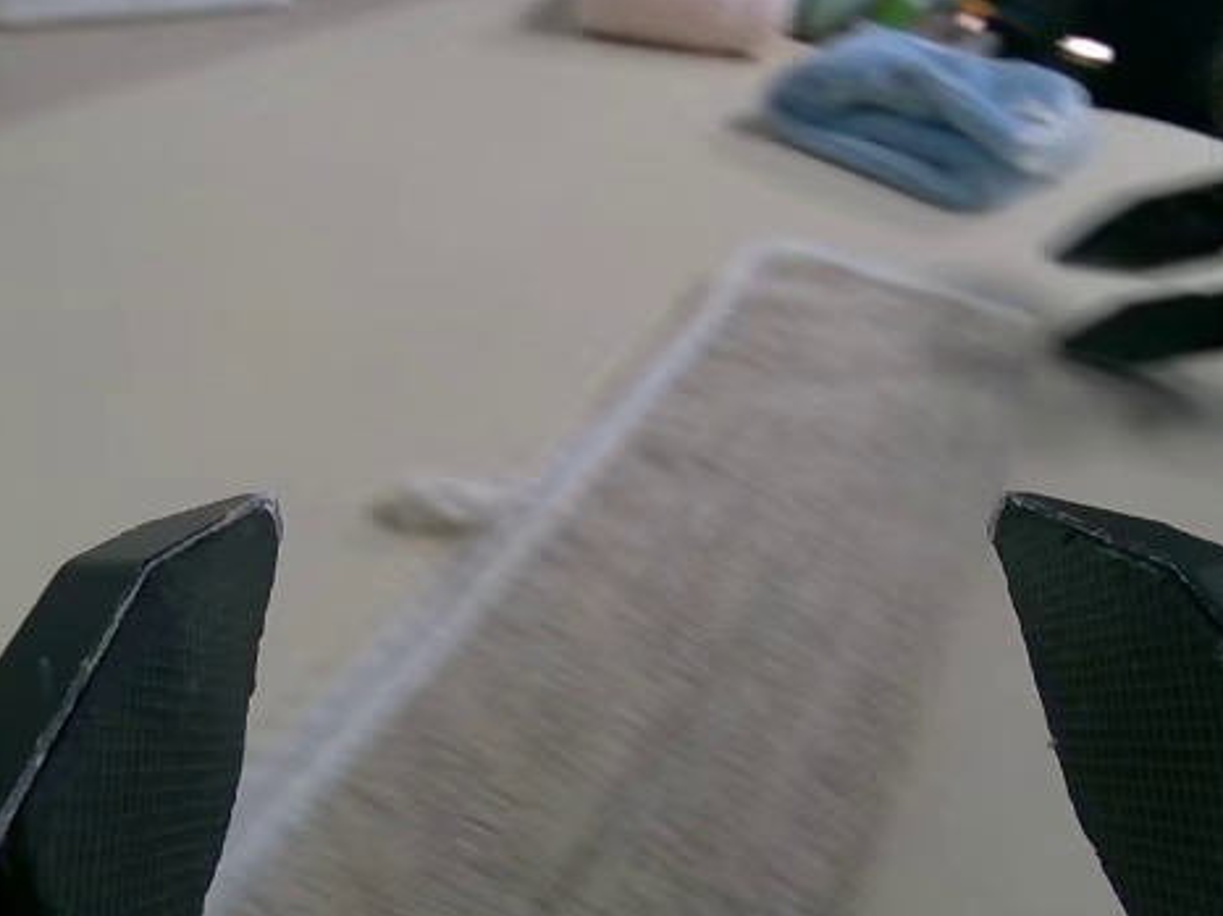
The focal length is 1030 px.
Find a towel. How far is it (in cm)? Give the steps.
Position in the image: (951, 127)
Endpoints: (774, 84), (1080, 157)
Apparent size = √((1080 − 774)² + (157 − 84)²) = 315 px
Physical size ≈ 16.4 cm
Depth = focal length × physical size / apparent size = 1030 × 16.4 / 315 = 53.6 cm
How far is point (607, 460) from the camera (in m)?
0.282
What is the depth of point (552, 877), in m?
0.180
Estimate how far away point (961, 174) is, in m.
0.509
